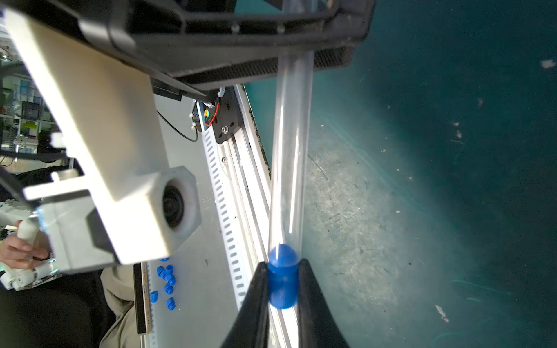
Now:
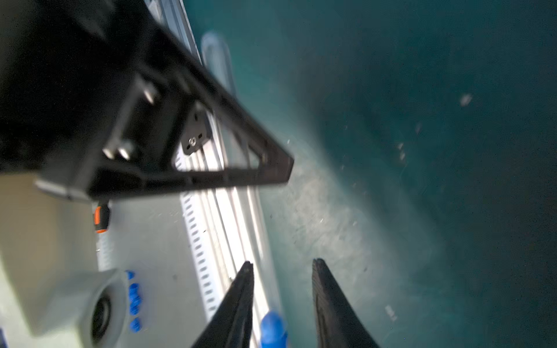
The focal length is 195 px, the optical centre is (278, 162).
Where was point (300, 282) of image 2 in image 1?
[333, 273]
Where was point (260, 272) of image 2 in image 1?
hidden
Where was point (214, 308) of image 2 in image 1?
[244, 294]
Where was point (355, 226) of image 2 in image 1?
[399, 214]
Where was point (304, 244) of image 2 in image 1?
[339, 232]
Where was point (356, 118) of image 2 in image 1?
[402, 95]
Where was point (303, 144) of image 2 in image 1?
[339, 127]
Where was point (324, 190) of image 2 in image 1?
[362, 175]
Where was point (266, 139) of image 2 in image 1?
moved
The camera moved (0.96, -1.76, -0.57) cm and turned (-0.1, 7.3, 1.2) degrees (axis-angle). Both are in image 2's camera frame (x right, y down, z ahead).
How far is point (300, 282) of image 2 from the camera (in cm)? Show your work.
Same point in image 1: (333, 273)
Lens distortion: small, but non-square pixels can throw off triangulation
Estimated depth: about 22.8 cm
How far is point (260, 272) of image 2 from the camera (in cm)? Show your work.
Same point in image 1: hidden, so can't triangulate
Estimated depth: about 25.8 cm
